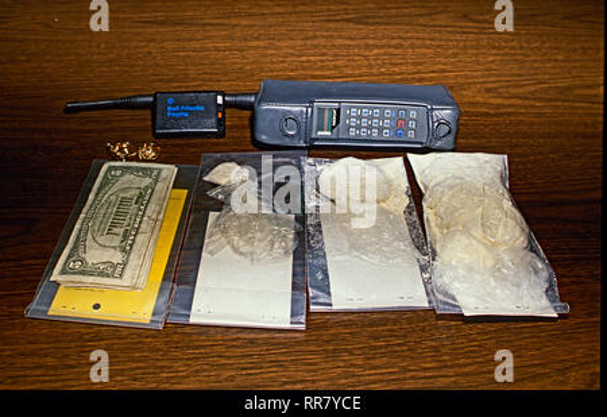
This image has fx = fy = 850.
camera to the cordless brick phone distance pls
A rough figure will do.

76 centimeters from the camera.

Please report the distance between the lens and the folded dollar bill near [118, 227]. A rough figure will do.

Estimated at 72 centimeters.

If I'm looking through this camera, how far away is the spot at [113, 212]? A rough figure will do.

I'd estimate 74 centimeters.

I'd like the distance from the camera to the phone keypad. A rough figure will do.

It's roughly 76 centimeters from the lens.

What's nearer the camera in this picture, the yellow paper or the spot at [537, 112]?

The yellow paper is nearer.

What's the distance from my viewpoint to the sealed ziplock bag near [244, 244]? A rough figure will do.

It's about 72 centimeters away.

how about the spot at [314, 289], is it farther than 100 centimeters from the camera

No.

Give the depth of the spot at [385, 174] relative to the camera. A rough figure will do.

78 centimeters, roughly.

